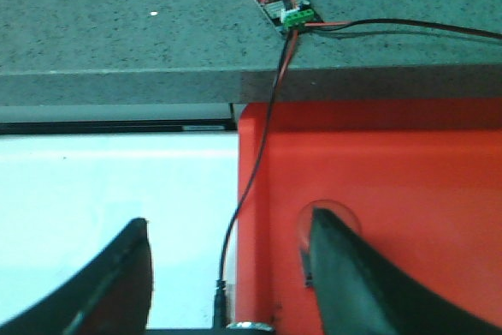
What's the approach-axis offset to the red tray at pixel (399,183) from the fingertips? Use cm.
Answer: It's 20.4cm.
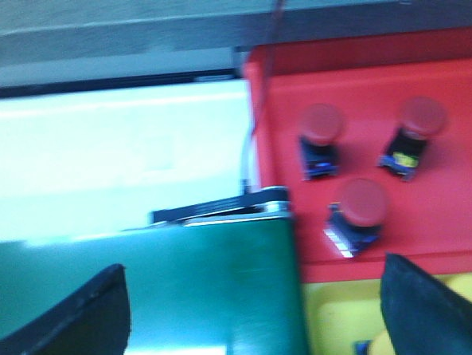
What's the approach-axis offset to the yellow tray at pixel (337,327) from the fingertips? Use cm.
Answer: It's 15.9cm.
